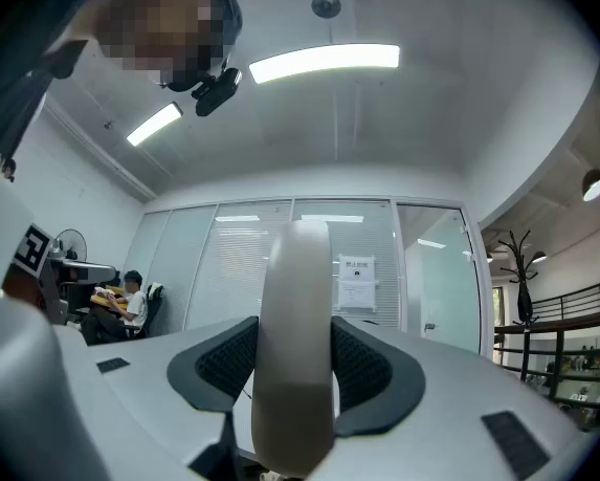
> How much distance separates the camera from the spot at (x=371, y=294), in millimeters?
1222mm.
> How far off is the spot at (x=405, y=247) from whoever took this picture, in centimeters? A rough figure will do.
132cm.
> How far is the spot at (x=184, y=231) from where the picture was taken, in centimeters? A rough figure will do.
190cm.
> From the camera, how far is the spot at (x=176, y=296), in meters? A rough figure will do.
1.55m.
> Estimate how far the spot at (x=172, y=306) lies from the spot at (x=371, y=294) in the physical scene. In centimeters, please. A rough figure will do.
219cm.
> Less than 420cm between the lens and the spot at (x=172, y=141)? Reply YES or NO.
YES.
